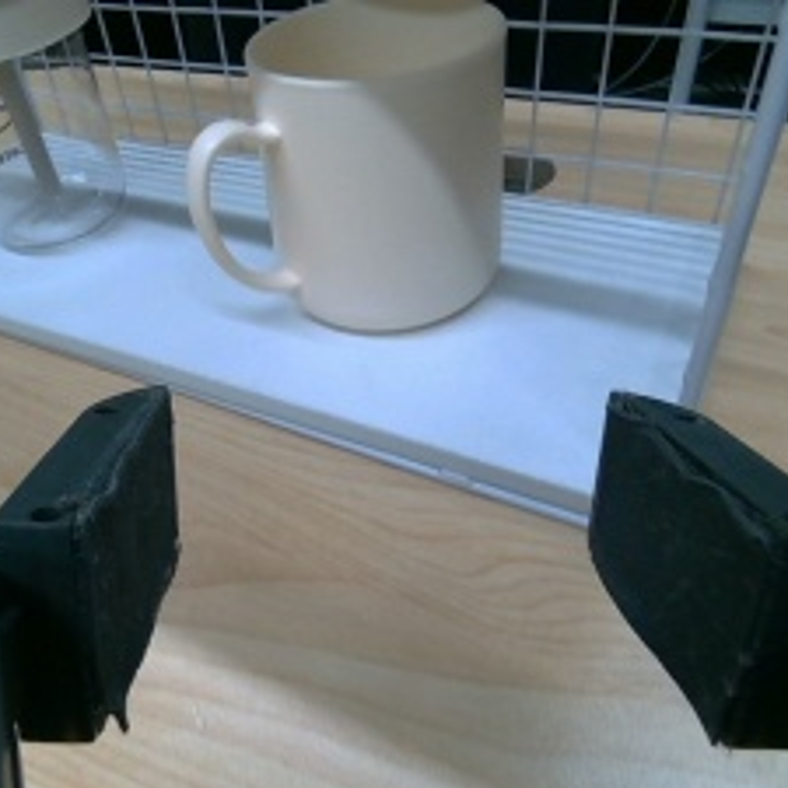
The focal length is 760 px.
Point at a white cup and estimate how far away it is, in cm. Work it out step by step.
Pixel: (383, 218)
Endpoints: (190, 166), (499, 166)
Apparent span = 499 - 190 = 309 px
Physical span ≈ 9.8 cm
Depth = focal length · physical span / apparent span = 760 · 9.8 / 309 = 24.1 cm
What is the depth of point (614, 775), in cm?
17.7
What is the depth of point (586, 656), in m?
0.20
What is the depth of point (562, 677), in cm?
19.5
